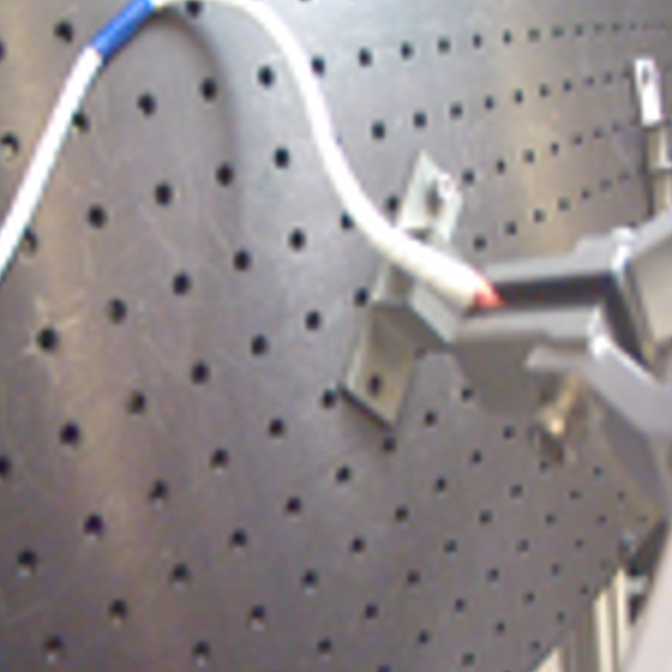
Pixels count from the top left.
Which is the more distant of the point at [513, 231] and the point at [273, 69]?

point at [513, 231]

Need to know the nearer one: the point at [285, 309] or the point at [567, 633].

point at [285, 309]

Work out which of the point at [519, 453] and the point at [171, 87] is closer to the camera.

point at [171, 87]

